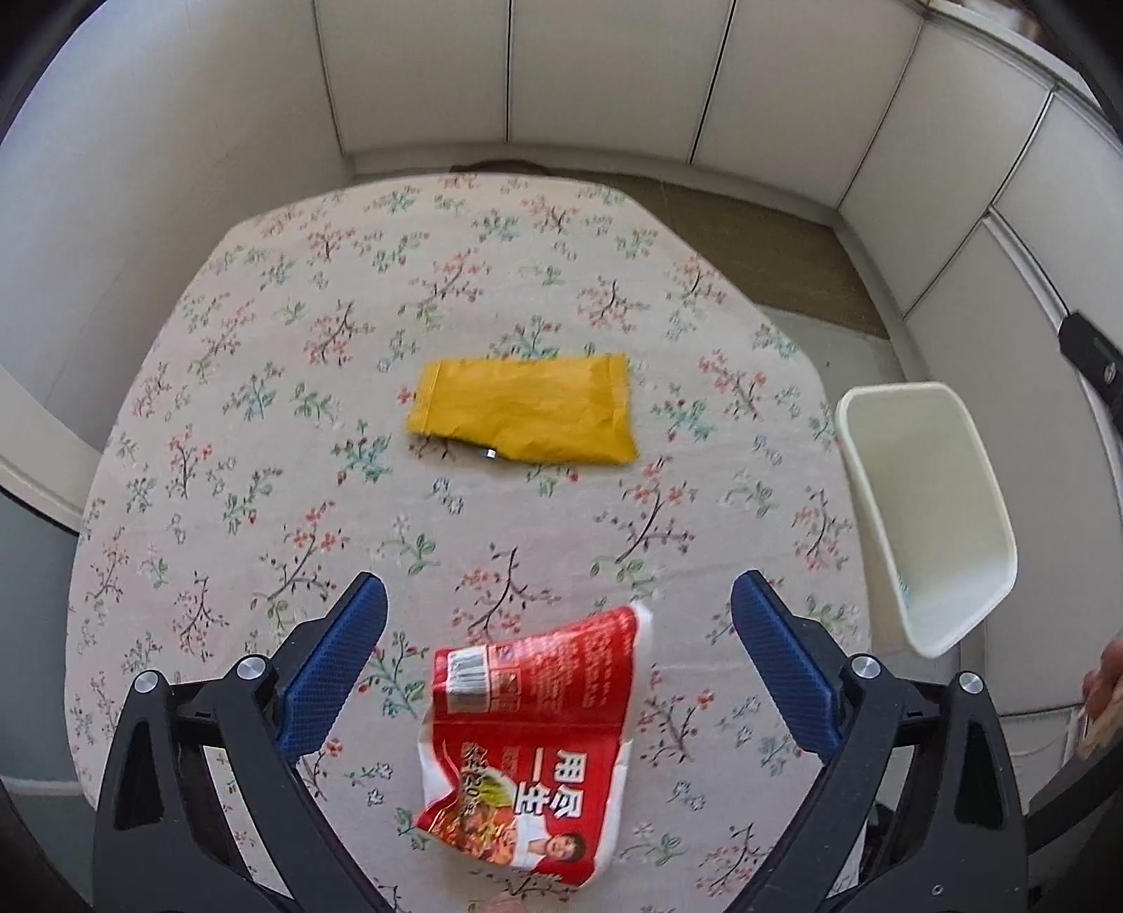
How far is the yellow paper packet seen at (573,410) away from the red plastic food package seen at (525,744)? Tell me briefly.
The distance is about 18.0 centimeters.

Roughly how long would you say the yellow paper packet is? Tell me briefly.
I'd say 13.3 centimeters.

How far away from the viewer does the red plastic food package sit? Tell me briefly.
That's 14.9 centimeters.

